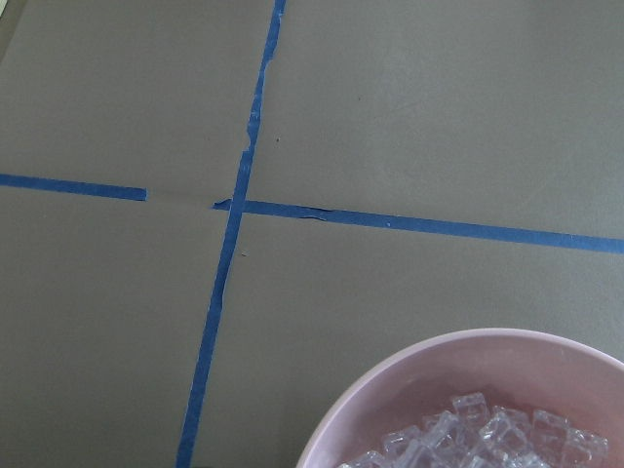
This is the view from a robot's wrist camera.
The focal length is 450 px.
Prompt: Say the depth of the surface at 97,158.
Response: 359 mm.

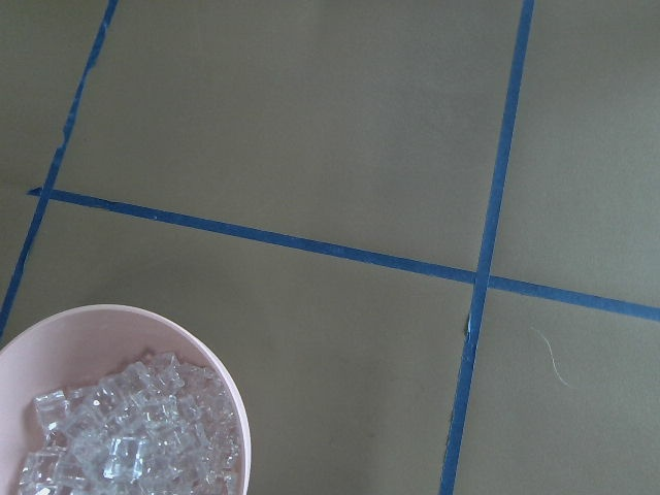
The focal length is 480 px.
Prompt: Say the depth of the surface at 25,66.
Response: 478 mm.

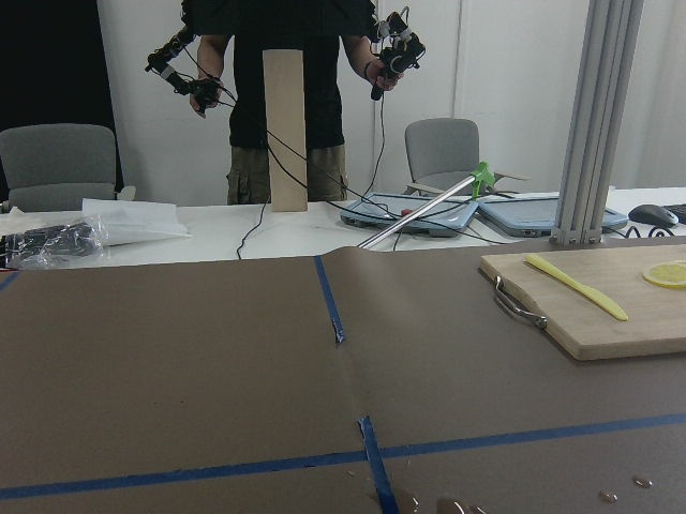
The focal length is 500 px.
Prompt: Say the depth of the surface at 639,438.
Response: 368 mm.

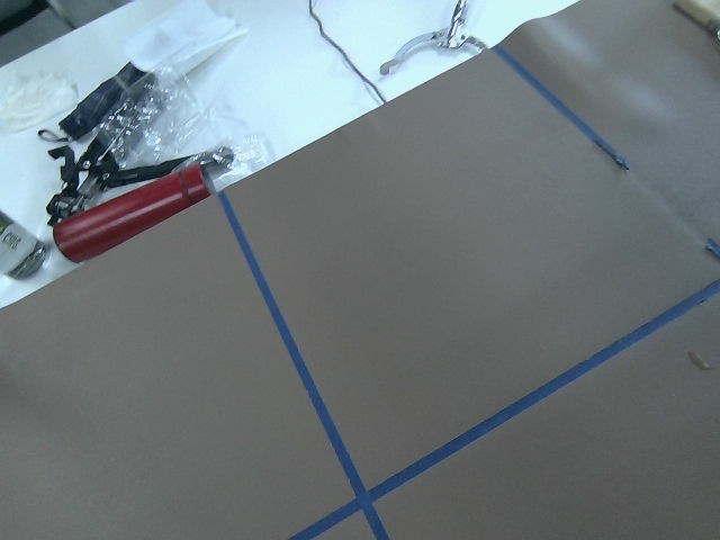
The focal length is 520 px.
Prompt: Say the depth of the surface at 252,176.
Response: 652 mm.

